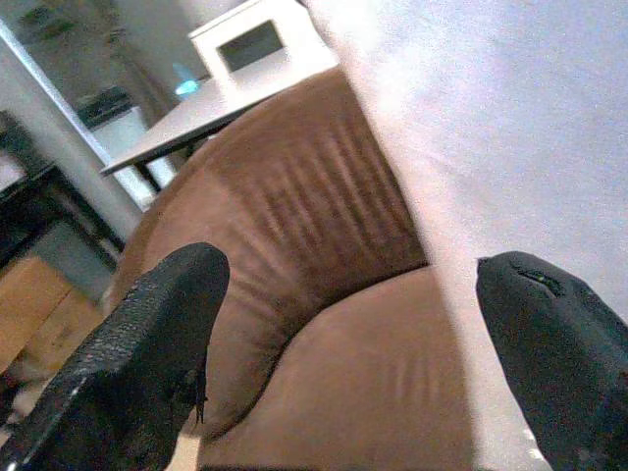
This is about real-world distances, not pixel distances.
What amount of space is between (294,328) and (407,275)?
237 mm

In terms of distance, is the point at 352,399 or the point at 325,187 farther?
the point at 325,187

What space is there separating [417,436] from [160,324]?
499mm

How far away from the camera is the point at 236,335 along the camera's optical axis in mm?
660

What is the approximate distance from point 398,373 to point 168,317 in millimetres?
550

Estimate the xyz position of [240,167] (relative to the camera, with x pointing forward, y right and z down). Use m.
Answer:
(0.711, -0.138, -0.121)

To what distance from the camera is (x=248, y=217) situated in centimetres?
70.0

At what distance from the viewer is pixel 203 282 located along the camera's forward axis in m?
0.088

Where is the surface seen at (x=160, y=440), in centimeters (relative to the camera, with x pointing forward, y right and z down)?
(6.9, -2.8, 3.6)

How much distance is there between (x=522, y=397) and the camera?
84 mm

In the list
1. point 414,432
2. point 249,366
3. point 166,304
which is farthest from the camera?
point 249,366

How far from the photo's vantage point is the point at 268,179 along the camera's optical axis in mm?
706

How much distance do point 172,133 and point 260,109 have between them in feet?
1.112

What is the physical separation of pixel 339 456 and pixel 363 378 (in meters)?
0.117

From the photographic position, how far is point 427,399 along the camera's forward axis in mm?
517

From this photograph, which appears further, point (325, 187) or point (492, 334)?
point (325, 187)

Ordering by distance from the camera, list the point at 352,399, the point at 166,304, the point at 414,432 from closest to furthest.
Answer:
the point at 166,304
the point at 414,432
the point at 352,399

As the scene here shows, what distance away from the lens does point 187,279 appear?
0.263 ft

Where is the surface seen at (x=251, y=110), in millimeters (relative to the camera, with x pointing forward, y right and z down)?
(763, -128, -239)

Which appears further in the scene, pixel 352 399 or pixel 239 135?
pixel 239 135

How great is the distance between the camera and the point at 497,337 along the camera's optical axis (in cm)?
9.3

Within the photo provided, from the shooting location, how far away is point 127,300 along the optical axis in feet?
0.234

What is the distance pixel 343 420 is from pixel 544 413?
0.517 metres
